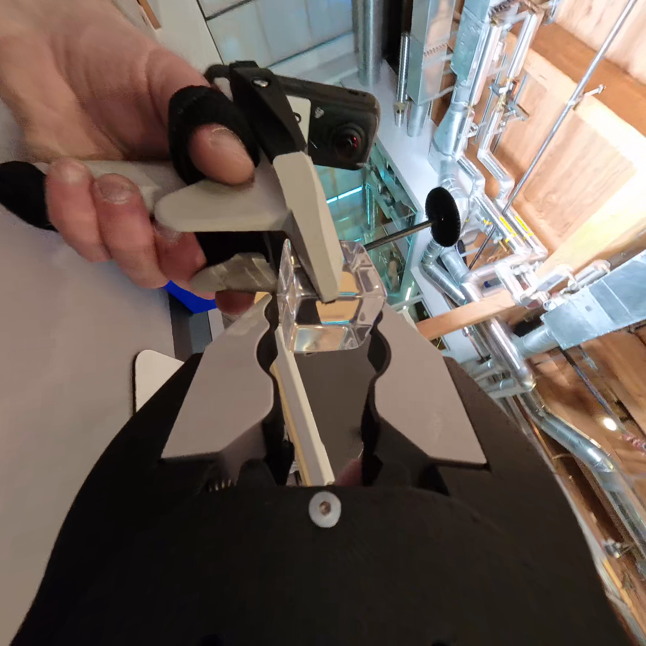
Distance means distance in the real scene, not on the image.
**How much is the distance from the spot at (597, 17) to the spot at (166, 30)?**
around 4.54 meters

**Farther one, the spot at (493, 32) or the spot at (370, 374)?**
the spot at (493, 32)

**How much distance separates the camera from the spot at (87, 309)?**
around 0.29 meters

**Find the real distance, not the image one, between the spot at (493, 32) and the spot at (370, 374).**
around 2.99 meters

